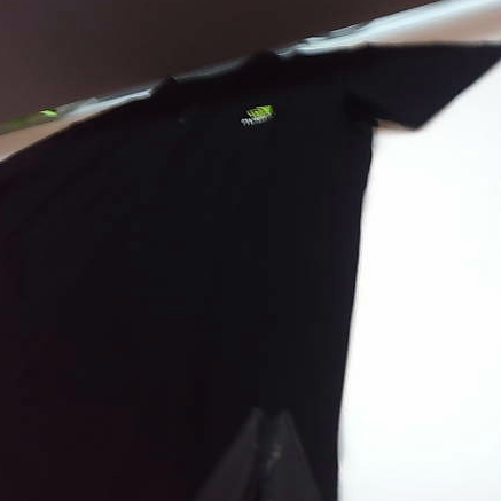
Input: Horizontally speaking, is the black cloth at (151, 265) right of the tool tip?
1) No 2) Yes
Output: 1
Input: tcp to the black cloth at (151, 265) along the approach axis, how far
1) 39 cm 2) 58 cm 3) 26 cm
Output: 3
